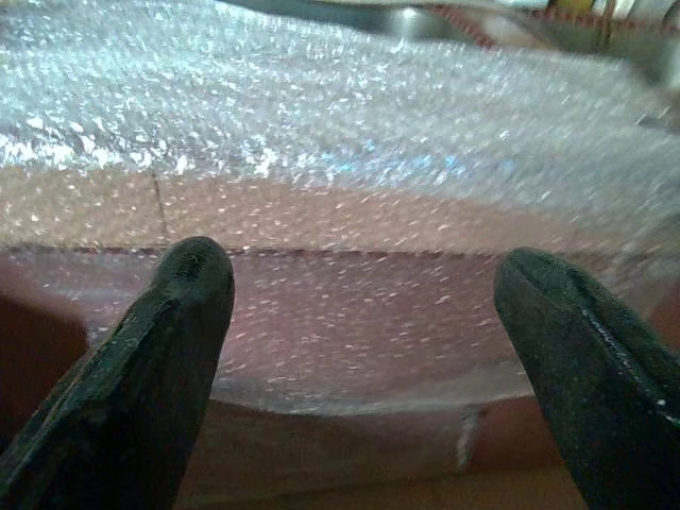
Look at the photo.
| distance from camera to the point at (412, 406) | 455 mm |
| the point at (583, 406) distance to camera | 71 mm |
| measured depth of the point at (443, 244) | 272 mm |
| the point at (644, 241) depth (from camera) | 280 mm |
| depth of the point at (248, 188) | 230 mm |
